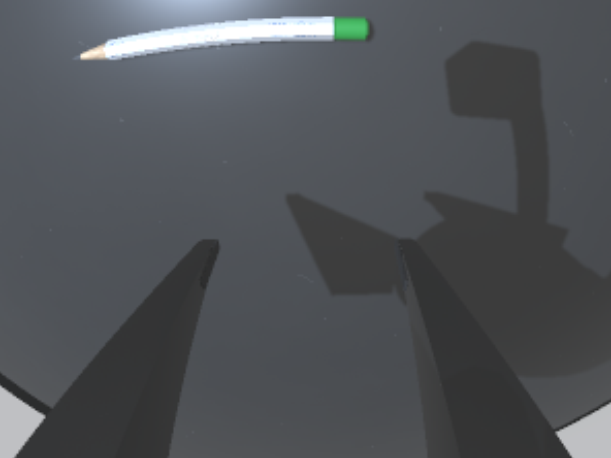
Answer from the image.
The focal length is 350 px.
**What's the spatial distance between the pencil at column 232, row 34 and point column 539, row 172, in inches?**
The distance is about 6.5 in.

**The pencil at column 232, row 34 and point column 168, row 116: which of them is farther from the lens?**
point column 168, row 116

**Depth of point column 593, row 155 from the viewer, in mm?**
Maybe 147 mm.

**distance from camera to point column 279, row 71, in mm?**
Maybe 134 mm.

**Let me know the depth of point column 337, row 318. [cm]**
22.9 cm or so.

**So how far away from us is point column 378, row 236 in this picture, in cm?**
That's 18.5 cm.

